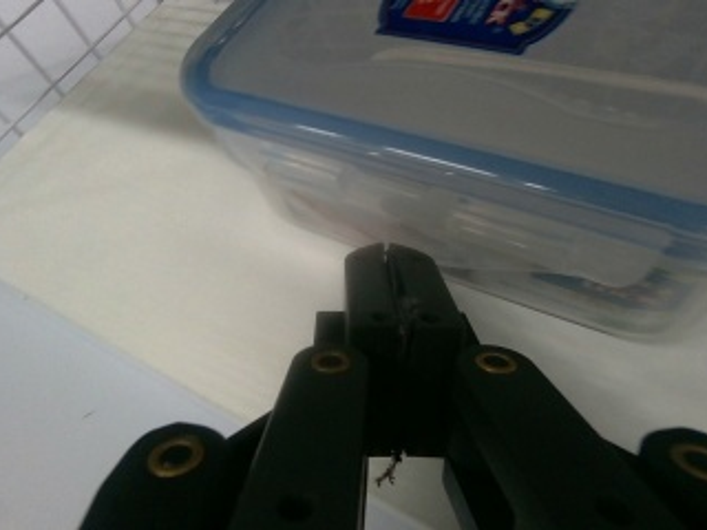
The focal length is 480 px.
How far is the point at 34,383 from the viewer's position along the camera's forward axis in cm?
14.9

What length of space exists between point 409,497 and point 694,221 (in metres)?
0.068

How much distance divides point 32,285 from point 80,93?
0.100m

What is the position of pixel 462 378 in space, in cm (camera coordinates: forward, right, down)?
(6.8, 1.5, 1.6)

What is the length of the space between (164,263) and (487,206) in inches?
4.27

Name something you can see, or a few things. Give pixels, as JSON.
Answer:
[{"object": "blue-rimmed lid", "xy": [533, 133]}]

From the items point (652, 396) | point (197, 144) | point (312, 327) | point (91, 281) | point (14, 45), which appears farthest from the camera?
point (14, 45)

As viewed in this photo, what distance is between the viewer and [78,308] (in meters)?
0.144

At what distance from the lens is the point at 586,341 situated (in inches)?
4.36

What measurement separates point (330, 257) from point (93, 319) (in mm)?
74

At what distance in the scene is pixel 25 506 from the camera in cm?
12.8

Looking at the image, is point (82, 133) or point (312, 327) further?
point (82, 133)

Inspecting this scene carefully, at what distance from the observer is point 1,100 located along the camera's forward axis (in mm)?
201

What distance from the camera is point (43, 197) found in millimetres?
174

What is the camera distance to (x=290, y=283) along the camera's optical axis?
0.134 meters

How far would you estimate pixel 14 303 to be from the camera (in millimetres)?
168

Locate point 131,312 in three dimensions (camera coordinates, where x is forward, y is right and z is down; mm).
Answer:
(140, -66, 14)

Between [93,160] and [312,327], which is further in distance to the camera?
[93,160]
